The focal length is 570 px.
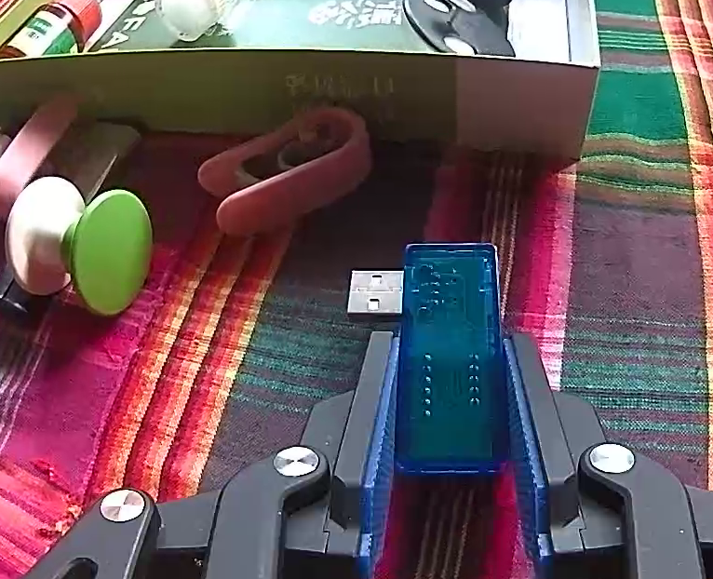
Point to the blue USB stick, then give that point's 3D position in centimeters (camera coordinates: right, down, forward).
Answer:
[450, 356], at (1.9, 1.4, 11.6)

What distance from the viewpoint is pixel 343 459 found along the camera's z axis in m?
0.082

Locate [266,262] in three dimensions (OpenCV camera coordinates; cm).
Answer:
(-2.4, -0.7, 15.5)

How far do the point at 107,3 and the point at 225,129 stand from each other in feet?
0.495

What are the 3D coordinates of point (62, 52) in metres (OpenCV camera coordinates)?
(-0.127, -0.092, 0.203)

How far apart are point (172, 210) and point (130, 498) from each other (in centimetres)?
11.2

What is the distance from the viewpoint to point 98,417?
137 millimetres

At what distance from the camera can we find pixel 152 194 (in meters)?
0.175

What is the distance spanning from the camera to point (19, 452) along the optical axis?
0.442ft

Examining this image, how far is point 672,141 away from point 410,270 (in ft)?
0.318

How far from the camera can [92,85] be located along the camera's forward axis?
17.4 centimetres

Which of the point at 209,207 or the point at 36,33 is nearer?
the point at 209,207

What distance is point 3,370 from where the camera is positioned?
149 millimetres

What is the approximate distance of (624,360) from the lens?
124 millimetres

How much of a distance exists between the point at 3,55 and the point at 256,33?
0.110 metres

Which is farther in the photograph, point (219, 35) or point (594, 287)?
point (219, 35)

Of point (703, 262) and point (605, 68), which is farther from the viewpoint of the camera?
point (605, 68)

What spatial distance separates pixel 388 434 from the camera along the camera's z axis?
3.67 inches
